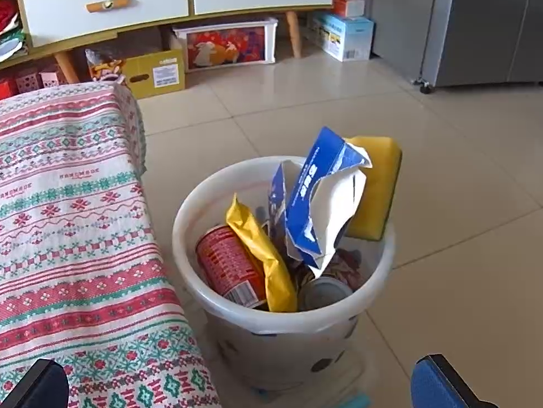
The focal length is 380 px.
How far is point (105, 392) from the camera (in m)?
0.21
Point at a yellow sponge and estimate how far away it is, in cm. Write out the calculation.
Pixel: (378, 185)
Edges: (374, 136), (374, 241)
Apparent size = 241 − 136 = 105 px
Physical size ≈ 9.0 cm
Distance = focal length × physical size / apparent size = 380 × 9.0 / 105 = 32.6 cm
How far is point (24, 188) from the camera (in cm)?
34.2
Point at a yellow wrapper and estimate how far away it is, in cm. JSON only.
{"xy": [261, 257], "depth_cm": 30.3}
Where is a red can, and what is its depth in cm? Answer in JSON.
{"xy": [228, 265], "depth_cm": 32.0}
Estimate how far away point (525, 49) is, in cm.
121.2
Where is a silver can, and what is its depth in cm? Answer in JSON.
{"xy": [326, 293], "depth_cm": 31.5}
